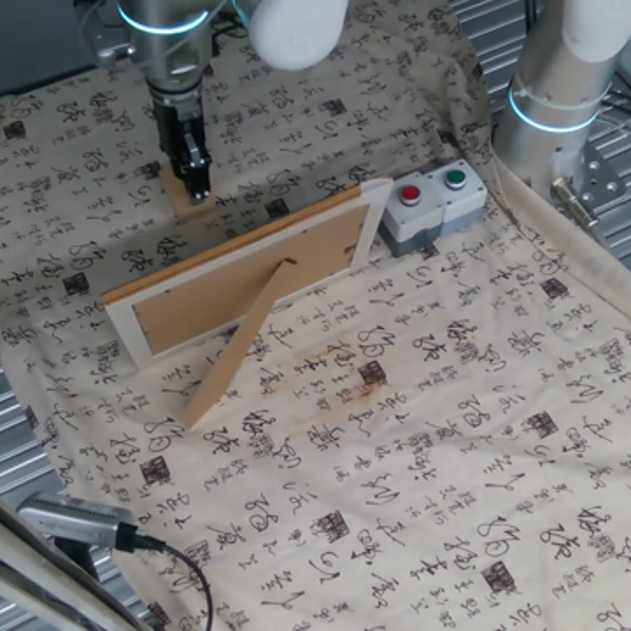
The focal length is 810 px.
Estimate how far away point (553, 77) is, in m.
1.008
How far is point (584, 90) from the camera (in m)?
1.018
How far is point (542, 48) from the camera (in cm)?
99.2
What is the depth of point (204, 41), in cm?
92.7
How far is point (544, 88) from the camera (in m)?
1.029
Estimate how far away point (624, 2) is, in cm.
89.6
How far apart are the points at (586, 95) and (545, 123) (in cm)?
6.6
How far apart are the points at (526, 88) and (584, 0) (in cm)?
17.9
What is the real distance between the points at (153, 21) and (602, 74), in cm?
54.1
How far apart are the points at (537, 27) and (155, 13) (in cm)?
46.0
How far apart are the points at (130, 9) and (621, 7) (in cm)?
54.0
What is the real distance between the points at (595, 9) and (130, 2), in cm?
50.5
